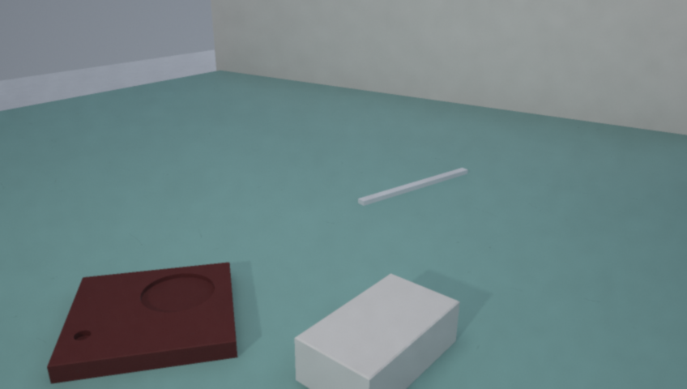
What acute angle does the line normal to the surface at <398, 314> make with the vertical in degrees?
0
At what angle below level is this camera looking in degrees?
22
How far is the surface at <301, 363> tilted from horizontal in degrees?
90
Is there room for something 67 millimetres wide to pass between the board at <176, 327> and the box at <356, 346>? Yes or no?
No
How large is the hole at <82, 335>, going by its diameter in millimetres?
9
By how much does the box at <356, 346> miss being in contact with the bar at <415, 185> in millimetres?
176
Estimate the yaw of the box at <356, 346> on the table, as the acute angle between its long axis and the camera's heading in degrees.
40
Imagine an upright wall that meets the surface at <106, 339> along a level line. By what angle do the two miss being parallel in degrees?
90
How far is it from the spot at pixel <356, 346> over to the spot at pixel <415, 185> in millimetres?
303
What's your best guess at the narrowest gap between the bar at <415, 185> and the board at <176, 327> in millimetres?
167
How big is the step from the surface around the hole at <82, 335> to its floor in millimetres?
4
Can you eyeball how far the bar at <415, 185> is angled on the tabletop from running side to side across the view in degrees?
38
